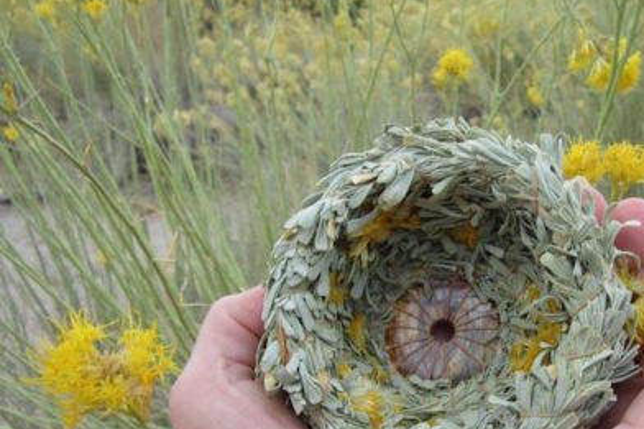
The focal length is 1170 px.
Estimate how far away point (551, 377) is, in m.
0.450
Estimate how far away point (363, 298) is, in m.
0.523
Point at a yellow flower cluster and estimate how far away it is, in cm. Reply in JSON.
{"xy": [636, 173], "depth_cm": 50.1}
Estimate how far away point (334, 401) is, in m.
0.454
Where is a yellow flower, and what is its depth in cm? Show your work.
Pixel: (101, 370)
Opposite edges: (32, 380), (174, 367)
Apparent size = √((174 − 32)² + (380 − 367)²) = 143 px
Real size ≈ 5.1 cm
Depth = focal length × real size ÷ apparent size = 1170 × 5.1 ÷ 143 = 41.7 cm
